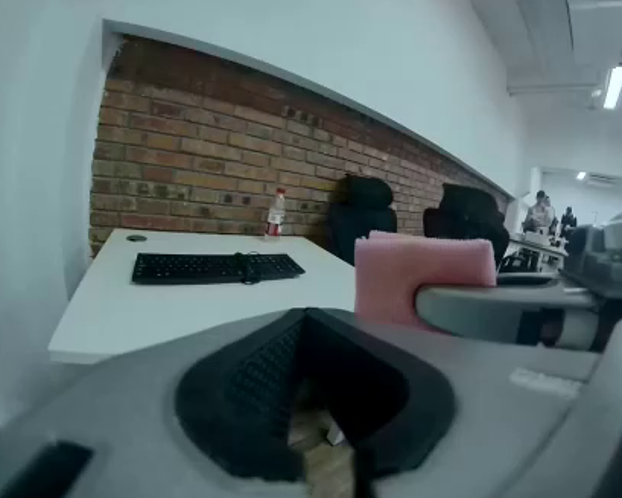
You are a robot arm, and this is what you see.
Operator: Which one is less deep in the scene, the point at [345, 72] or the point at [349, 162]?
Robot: the point at [345, 72]
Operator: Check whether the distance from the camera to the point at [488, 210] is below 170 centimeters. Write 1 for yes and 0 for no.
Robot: 1
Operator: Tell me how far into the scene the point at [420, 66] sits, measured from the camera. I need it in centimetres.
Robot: 102.3 centimeters
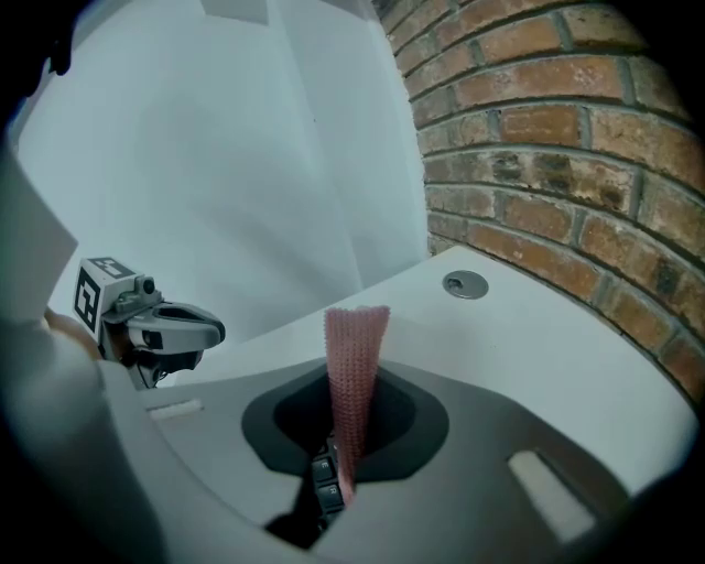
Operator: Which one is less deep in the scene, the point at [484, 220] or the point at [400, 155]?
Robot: the point at [484, 220]
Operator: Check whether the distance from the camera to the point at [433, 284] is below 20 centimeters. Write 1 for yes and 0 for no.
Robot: 0
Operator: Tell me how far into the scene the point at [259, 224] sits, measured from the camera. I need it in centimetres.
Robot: 32.9 centimeters
